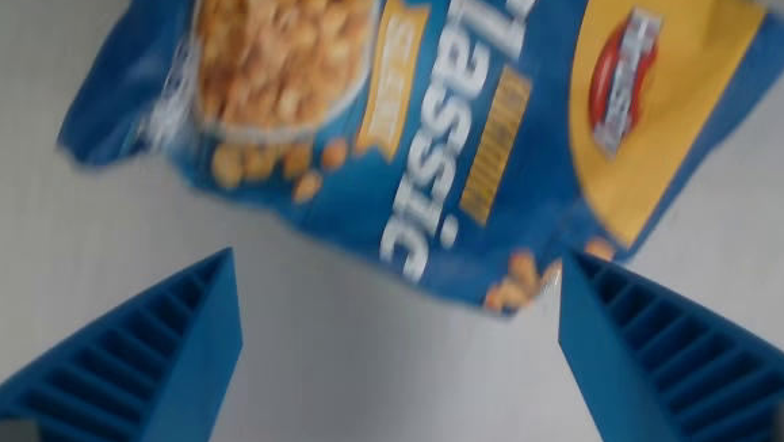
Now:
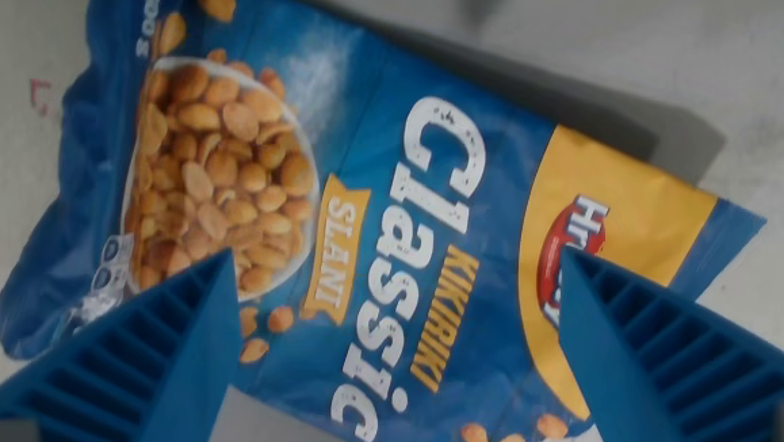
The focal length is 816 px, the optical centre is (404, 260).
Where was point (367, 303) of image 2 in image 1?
[420, 131]
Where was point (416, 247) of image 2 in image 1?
[471, 70]
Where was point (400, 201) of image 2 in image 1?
[457, 19]
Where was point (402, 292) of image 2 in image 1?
[456, 118]
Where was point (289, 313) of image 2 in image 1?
[343, 145]
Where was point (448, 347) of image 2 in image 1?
[498, 176]
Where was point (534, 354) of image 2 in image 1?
[584, 179]
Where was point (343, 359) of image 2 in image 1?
[394, 193]
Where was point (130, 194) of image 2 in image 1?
[200, 3]
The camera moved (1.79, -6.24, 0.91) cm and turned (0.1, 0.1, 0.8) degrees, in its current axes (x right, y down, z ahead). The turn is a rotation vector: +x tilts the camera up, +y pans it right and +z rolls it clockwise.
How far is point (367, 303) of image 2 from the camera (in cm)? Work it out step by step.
In image 1: (420, 131)
Lens distortion: small
Without the rotation = (420, 131) rotated by (-0.1, -0.1, -0.8) degrees = (417, 132)
Parallax in y = 132 - 303 = -171 px
Pixels from centre = 132 - 260 = -128 px
Depth = (focal length * move down - pixels from centre * move ahead) / parallax = (816 * (-6.24) - (-128) * 0.91) / (-171) = (-5091.84 - (-116.48)) / (-171) = -4975.36 / (-171) = 29.1 cm
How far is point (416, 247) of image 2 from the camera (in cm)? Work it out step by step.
In image 1: (471, 70)
Lens distortion: small
Without the rotation = (471, 70) rotated by (-0.1, -0.1, -0.8) degrees = (467, 71)
Parallax in y = 71 - 247 = -176 px
Pixels from centre = 71 - 260 = -189 px
Depth = (focal length * move down - pixels from centre * move ahead) / parallax = (816 * (-6.24) - (-189) * 0.91) / (-176) = (-5091.84 - (-171.99)) / (-176) = -4919.85 / (-176) = 28.0 cm
